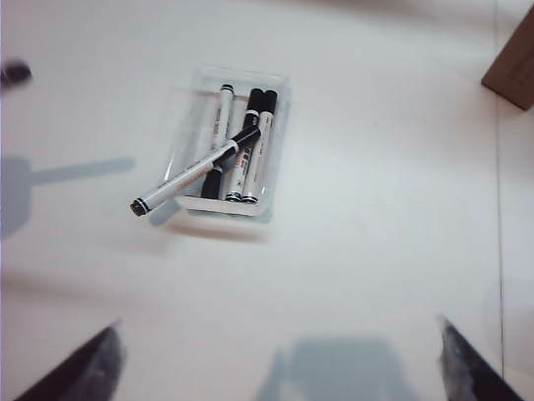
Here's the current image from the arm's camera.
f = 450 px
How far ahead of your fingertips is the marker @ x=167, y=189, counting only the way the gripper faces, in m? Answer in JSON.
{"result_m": 0.264}
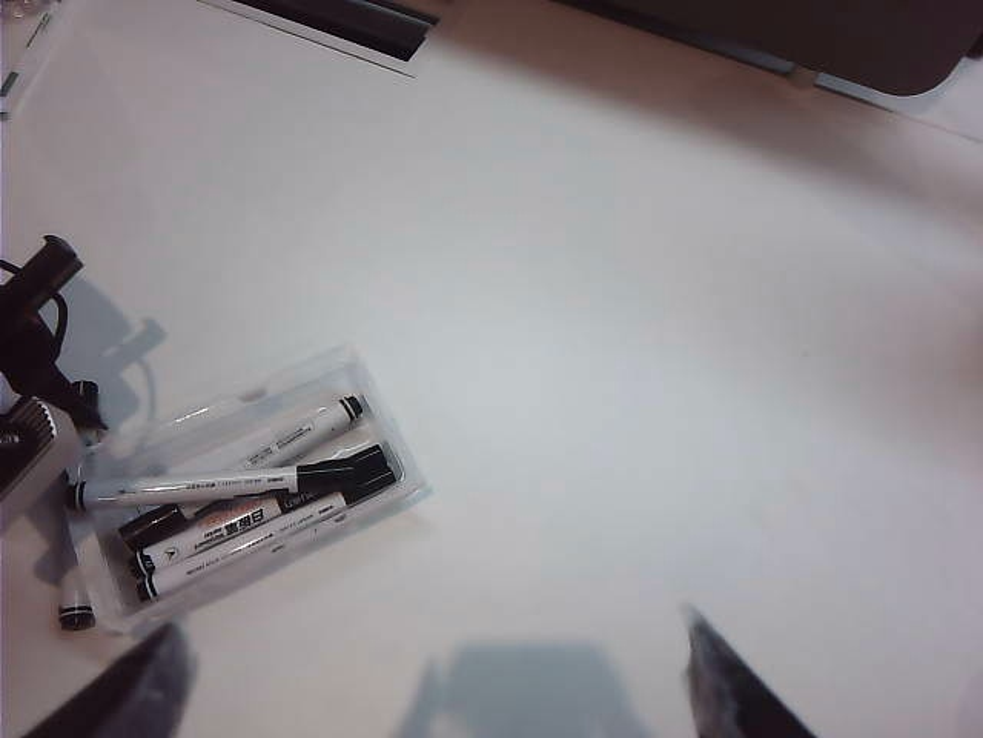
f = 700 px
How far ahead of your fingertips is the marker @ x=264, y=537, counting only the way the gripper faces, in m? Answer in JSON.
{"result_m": 0.220}
